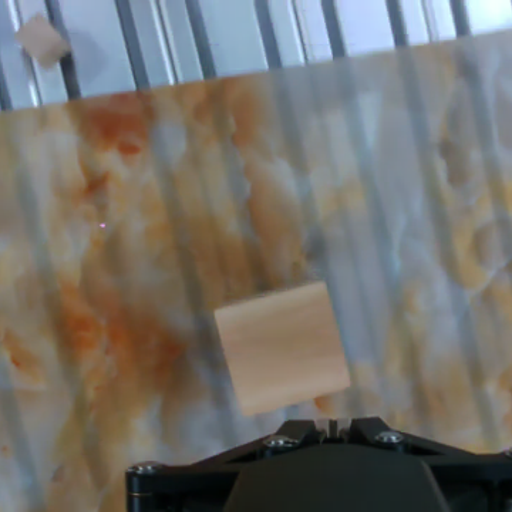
the block at (280, 340) breadth (cm)	6.0
the block at (280, 340) z distance from camera (cm)	34.0
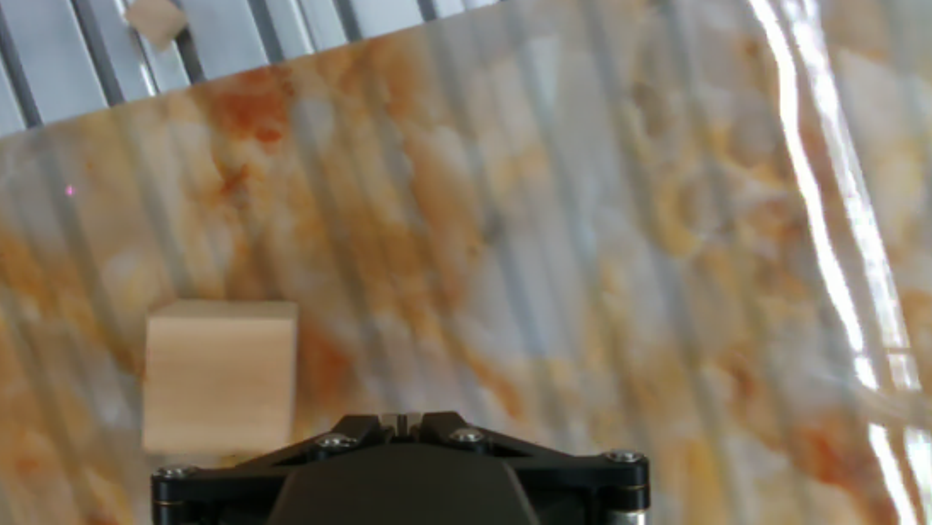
the block at (218, 343) z distance from camera (cm)	33.8
